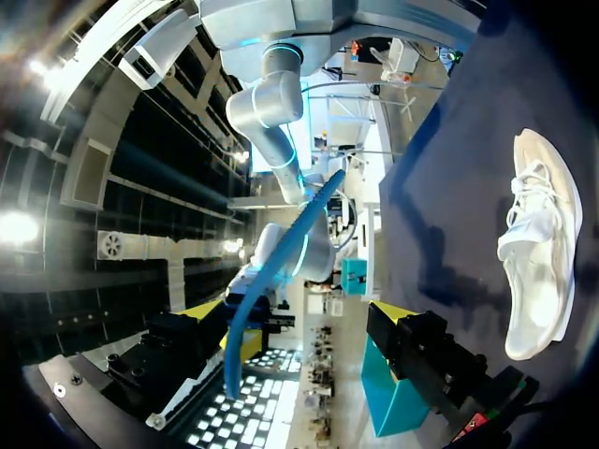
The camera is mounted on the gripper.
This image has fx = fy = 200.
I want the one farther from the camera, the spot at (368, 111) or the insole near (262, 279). the spot at (368, 111)
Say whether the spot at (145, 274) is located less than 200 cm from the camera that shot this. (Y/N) N
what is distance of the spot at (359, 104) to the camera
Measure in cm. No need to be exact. 280 cm
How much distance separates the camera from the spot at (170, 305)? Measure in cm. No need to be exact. 424 cm
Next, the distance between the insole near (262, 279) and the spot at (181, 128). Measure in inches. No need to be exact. 205 in
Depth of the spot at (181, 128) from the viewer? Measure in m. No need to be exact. 3.75 m
